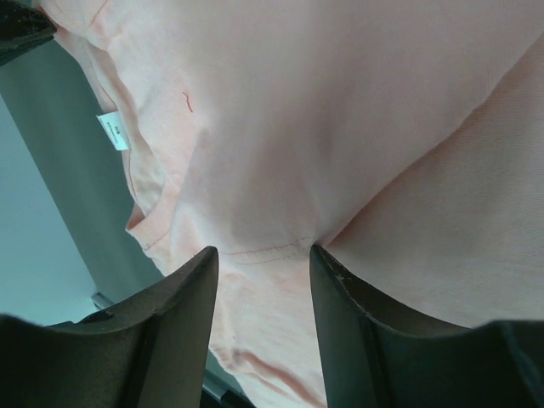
Estimate the real-world distance between the spot at <64, 255> and the white neck label at pixel <113, 132>.

~17.3 inches

How far from the camera would you say the white neck label at pixel <113, 132> is?

~8.9 inches

Depth to the spot at <365, 374>, please.

~2.6 inches

Give the depth of the spot at <541, 186> relative to the camera.

~3.5 inches

